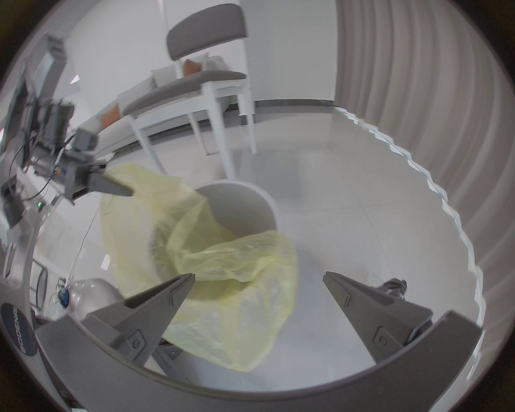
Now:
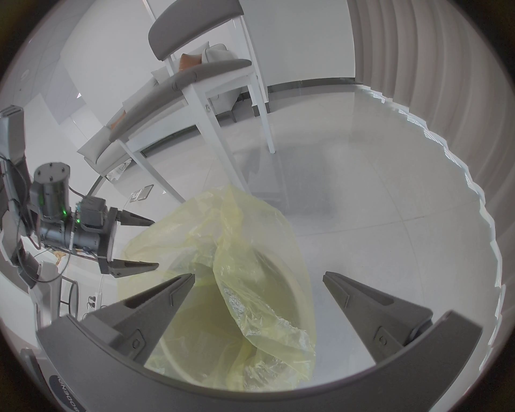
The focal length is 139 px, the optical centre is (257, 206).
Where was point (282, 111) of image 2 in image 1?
[264, 123]
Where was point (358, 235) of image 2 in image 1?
[322, 214]
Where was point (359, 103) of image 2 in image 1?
[334, 122]
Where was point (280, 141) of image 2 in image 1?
[262, 146]
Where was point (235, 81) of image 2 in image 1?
[231, 89]
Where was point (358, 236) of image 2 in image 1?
[323, 214]
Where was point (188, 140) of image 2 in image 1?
[180, 138]
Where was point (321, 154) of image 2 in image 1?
[295, 156]
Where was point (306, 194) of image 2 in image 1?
[279, 183]
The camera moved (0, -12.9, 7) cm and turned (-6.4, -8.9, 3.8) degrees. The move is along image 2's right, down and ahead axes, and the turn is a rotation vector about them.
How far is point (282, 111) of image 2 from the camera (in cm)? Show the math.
In image 1: (264, 123)
Lens distortion: too large to triangulate
Estimated depth ≈ 100.2 cm
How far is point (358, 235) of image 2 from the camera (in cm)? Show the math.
In image 1: (322, 214)
Lens distortion: too large to triangulate
Estimated depth ≈ 36.2 cm
